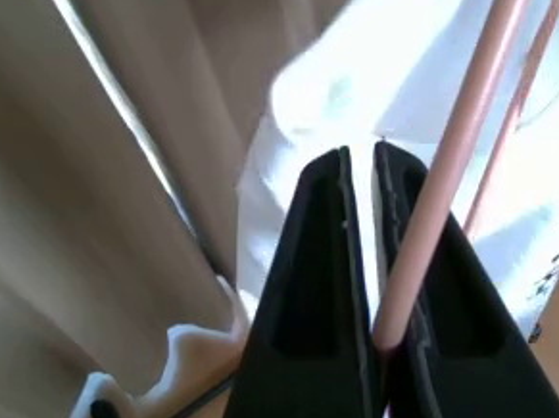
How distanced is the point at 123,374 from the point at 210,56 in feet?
2.110

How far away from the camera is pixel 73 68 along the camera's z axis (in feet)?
2.044

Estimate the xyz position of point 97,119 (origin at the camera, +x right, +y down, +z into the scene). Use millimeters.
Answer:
(-201, -99, 693)

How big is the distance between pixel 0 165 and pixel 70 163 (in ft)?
0.245

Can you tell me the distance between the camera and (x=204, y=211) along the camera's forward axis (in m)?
0.933

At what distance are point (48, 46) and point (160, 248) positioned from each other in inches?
16.36

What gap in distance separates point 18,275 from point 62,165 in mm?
162

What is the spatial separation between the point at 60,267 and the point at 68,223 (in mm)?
72

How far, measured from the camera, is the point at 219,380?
3.978 ft

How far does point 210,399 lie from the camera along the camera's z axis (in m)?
1.193

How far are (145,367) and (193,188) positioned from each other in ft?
1.489

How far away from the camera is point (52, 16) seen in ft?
1.868

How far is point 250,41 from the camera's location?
73.7cm

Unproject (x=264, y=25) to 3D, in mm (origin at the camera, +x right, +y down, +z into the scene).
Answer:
(-18, -216, 730)

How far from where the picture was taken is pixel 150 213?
2.860 ft

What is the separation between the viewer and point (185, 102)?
2.451ft

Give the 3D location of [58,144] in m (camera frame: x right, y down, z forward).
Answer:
(-0.244, -0.071, 0.697)

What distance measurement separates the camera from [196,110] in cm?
77.4
